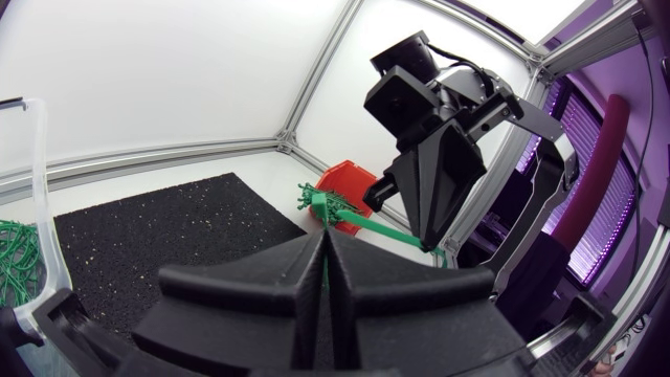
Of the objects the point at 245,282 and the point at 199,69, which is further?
the point at 199,69

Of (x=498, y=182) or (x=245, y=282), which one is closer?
(x=245, y=282)

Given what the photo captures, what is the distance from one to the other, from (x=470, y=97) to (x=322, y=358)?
37.1 centimetres

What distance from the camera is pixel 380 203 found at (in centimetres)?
22.4

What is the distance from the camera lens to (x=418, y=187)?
0.470 ft

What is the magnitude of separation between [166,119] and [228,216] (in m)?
0.267

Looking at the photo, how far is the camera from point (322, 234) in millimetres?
100

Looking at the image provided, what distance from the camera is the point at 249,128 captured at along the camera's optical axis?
0.730 metres

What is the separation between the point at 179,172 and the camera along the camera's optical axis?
47.1cm

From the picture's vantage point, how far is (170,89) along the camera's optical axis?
40.7cm

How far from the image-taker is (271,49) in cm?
60.5

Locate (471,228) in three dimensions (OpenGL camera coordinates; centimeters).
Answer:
(49.2, -19.5, -67.5)

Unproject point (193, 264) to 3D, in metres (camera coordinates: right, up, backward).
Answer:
(-0.192, -0.136, -0.287)

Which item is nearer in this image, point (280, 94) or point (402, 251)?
point (402, 251)

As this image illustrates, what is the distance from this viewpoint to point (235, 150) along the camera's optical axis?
671 millimetres

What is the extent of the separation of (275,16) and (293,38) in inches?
4.74

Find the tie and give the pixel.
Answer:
(380, 228)

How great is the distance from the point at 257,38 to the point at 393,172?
1.801ft
